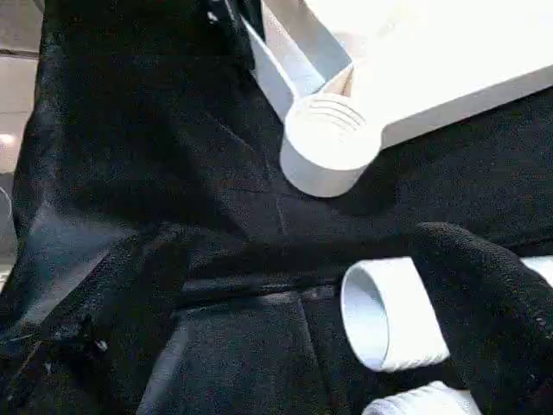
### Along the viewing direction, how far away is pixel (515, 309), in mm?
about 68 millimetres

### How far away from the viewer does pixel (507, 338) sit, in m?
about 0.070 metres

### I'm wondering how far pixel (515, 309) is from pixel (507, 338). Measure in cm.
about 0.6 centimetres

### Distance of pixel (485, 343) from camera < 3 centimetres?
no

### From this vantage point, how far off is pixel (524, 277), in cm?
about 7.2 centimetres

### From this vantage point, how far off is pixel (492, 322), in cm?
about 7.4 centimetres

